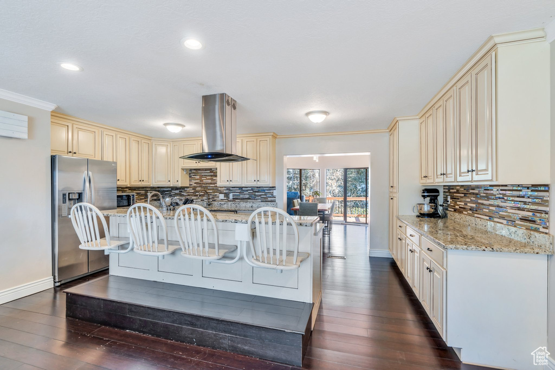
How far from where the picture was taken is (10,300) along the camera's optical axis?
2.90m

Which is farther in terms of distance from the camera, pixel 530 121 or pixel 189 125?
pixel 189 125

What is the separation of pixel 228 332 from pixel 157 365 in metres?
0.54

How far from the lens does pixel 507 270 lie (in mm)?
1765

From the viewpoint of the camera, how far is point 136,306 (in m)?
2.28

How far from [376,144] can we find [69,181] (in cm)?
499

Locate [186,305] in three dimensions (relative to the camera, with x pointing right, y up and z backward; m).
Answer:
(-0.82, -1.09, -2.24)

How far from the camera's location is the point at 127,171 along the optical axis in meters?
4.77

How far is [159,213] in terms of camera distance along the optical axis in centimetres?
222

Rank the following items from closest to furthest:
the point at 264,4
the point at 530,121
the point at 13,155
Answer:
the point at 264,4
the point at 530,121
the point at 13,155

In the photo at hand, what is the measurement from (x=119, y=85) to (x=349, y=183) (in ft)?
24.2

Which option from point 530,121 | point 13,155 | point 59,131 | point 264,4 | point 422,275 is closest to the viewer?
point 264,4

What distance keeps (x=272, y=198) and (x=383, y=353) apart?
348 centimetres

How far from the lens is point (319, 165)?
29.2ft

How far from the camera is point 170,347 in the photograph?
207 centimetres

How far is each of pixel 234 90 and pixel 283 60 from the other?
86cm

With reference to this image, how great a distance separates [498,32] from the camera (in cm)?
175

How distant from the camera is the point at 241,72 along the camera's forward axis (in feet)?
7.77

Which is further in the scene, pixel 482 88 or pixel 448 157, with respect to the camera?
pixel 448 157

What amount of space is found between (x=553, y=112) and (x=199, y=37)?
2.53 meters

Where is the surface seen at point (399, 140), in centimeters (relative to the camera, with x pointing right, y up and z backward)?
(193, 70, -394)

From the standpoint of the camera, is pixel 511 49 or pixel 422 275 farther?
pixel 422 275

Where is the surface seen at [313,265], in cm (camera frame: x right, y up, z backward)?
(33, -76, -232)
